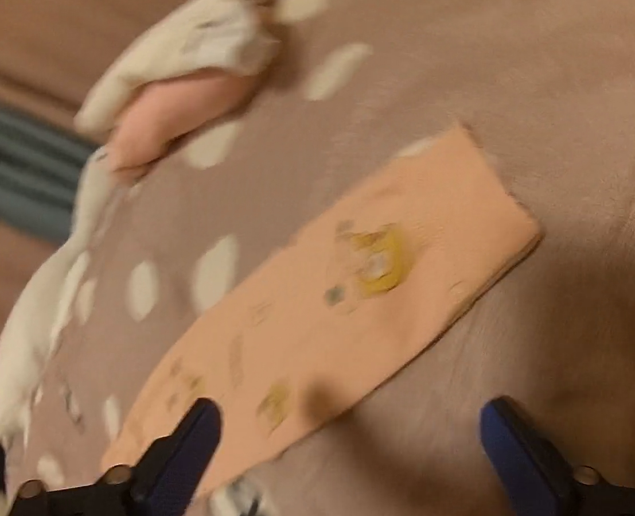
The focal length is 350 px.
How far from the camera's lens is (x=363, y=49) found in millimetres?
259

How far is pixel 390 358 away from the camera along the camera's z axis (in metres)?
0.128

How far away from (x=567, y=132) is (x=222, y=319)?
0.218 m

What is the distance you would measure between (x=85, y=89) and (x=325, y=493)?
1.205 metres

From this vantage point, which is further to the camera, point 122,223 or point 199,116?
point 122,223

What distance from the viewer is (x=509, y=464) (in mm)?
71

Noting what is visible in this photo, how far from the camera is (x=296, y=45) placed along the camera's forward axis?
0.324 meters

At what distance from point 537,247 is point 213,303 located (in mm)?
223

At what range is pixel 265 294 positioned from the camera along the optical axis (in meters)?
0.204

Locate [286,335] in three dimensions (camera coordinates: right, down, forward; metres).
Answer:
(-0.016, 0.039, 0.176)

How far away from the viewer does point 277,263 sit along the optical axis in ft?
0.685

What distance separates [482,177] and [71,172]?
1188 mm

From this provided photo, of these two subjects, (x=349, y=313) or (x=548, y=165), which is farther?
(x=349, y=313)

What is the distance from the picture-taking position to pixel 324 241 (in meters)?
0.185

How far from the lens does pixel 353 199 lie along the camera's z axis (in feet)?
0.592

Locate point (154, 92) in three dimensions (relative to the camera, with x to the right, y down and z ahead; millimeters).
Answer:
(-179, -184, 328)

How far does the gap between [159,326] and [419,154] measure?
0.966 feet

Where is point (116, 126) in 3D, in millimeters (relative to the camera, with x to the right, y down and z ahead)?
(-242, -164, 356)

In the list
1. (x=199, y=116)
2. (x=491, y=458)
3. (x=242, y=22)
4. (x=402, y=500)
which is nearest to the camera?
(x=491, y=458)

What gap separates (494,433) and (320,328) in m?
0.094

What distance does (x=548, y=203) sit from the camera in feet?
0.349

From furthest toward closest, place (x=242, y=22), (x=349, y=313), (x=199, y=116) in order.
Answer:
(x=199, y=116) > (x=242, y=22) > (x=349, y=313)

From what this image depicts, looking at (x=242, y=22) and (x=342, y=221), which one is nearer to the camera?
(x=342, y=221)
